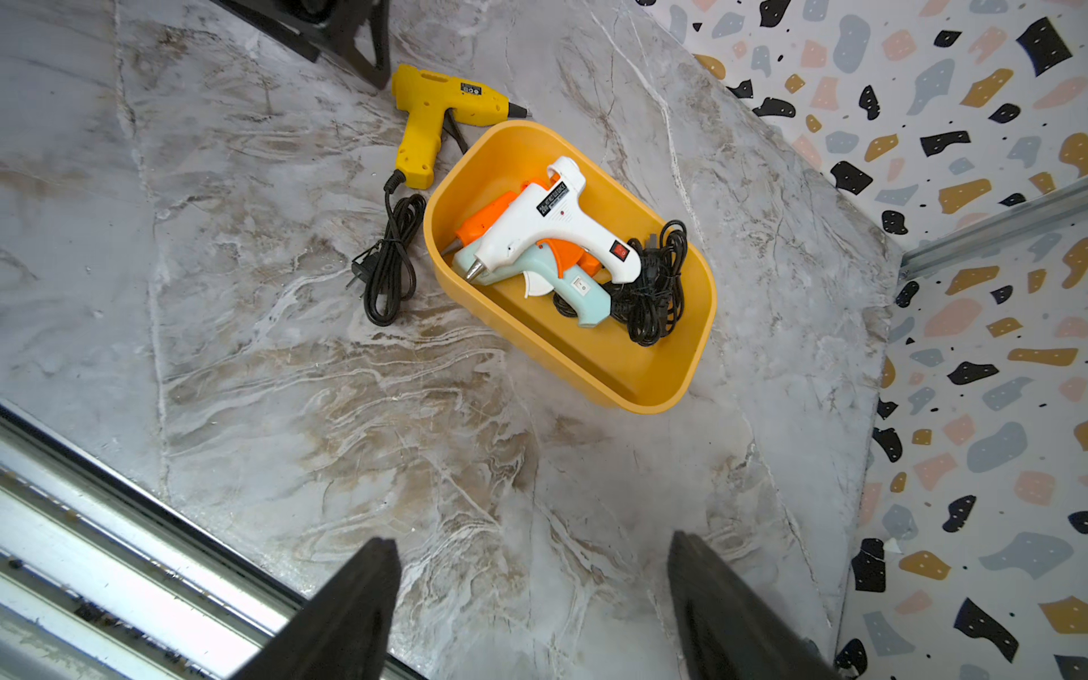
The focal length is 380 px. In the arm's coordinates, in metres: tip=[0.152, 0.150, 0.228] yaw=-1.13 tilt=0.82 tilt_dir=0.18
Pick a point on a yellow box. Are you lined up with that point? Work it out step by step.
Yellow box: pixel (640, 378)
Going straight down, the gripper lands at: (462, 498)
Offset right in the image ≈ 0.161 m
Offset up in the image ≈ 0.099 m
Image right, in the arm's axes = (cos(yaw), sin(yaw)) = (cos(-1.13), sin(-1.13)) = (0.427, -0.904)
Image up, in the arm's axes = (-sin(yaw), cos(yaw)) = (0.904, 0.427)
Move = offset right × image right + offset up × image up = 0.161 × (0.427, -0.904) + 0.099 × (0.904, 0.427) = (0.158, -0.103) m
New position = tip + move = (0.152, 0.150) + (0.158, -0.103) = (0.310, 0.047) m
Distance to move = √(0.158² + (-0.103)²) = 0.189 m
Lined up (within 0.02 m)? 0.189 ≥ 0.02, so no
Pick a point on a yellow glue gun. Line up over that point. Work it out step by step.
Yellow glue gun: pixel (428, 93)
Going straight down, the gripper lands at: (462, 498)
Offset right in the image ≈ -0.057 m
Offset up in the image ≈ 0.322 m
Image right, in the arm's axes = (cos(yaw), sin(yaw)) = (cos(-1.13), sin(-1.13)) = (0.427, -0.904)
Image up, in the arm's axes = (-sin(yaw), cos(yaw)) = (0.904, 0.427)
Move = offset right × image right + offset up × image up = -0.057 × (0.427, -0.904) + 0.322 × (0.904, 0.427) = (0.267, 0.189) m
New position = tip + move = (0.152, 0.150) + (0.267, 0.189) = (0.419, 0.339) m
Distance to move = √(0.267² + 0.189²) = 0.327 m
Lined up to begin with (within 0.02 m)? 0.327 ≥ 0.02, so no
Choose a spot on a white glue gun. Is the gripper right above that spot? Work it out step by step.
White glue gun: pixel (545, 213)
Going straight down, the gripper lands at: (462, 498)
Offset right in the image ≈ 0.041 m
Offset up in the image ≈ 0.191 m
Image right, in the arm's axes = (cos(yaw), sin(yaw)) = (cos(-1.13), sin(-1.13)) = (0.427, -0.904)
Image up, in the arm's axes = (-sin(yaw), cos(yaw)) = (0.904, 0.427)
Move = offset right × image right + offset up × image up = 0.041 × (0.427, -0.904) + 0.191 × (0.904, 0.427) = (0.190, 0.044) m
New position = tip + move = (0.152, 0.150) + (0.190, 0.044) = (0.342, 0.194) m
Distance to move = √(0.190² + 0.044²) = 0.195 m
Lined up (within 0.02 m)? 0.195 ≥ 0.02, so no
